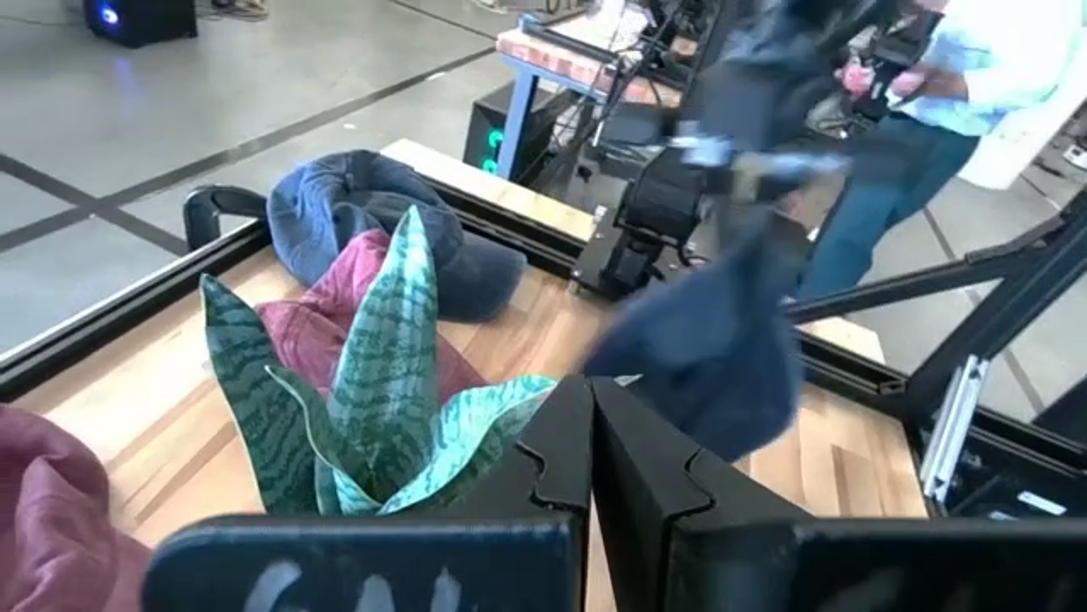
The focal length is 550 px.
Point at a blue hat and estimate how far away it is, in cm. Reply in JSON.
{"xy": [349, 194], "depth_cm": 56.3}
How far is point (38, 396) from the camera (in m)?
0.393
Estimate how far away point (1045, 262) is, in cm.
50.9
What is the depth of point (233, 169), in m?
2.296
